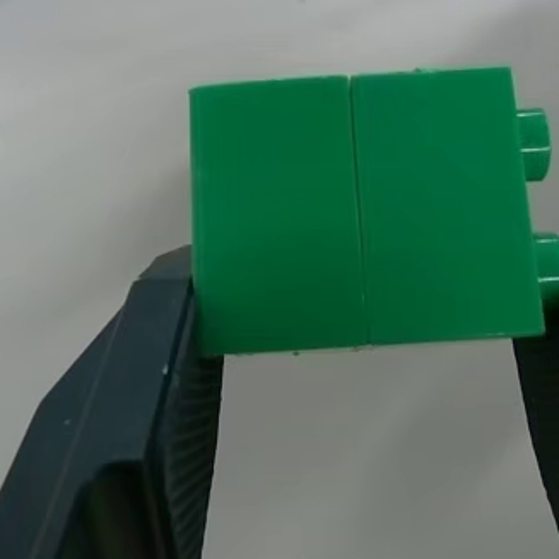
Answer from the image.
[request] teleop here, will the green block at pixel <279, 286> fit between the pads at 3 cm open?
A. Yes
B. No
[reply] A.
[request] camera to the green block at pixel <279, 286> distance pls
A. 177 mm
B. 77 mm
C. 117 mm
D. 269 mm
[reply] B.
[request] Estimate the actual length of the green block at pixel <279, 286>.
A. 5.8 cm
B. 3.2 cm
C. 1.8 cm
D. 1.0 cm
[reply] B.
